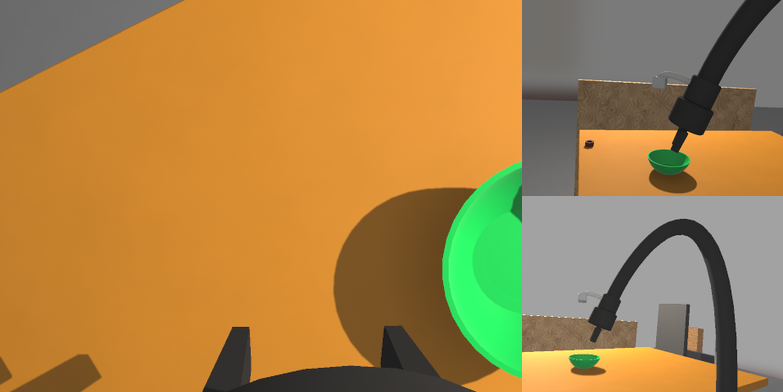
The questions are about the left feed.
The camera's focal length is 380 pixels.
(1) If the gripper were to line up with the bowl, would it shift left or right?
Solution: It's right for the bowl.
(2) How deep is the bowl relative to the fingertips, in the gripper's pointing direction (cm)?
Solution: That'd be 9.4cm.
